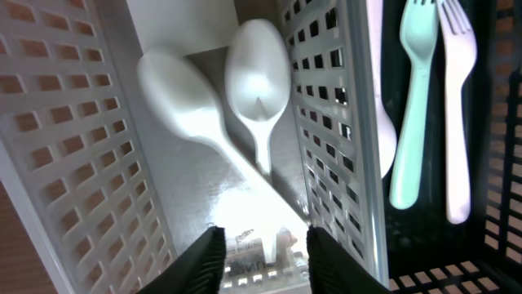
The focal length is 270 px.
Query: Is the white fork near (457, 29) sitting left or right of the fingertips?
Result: right
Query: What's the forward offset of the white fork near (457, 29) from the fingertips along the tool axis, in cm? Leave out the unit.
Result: 10.5
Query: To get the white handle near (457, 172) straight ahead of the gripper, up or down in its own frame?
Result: down
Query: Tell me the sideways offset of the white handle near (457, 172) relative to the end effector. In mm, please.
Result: 139 right
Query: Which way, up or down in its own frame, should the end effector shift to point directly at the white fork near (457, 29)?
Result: up
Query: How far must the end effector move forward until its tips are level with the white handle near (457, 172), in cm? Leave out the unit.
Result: 8.9
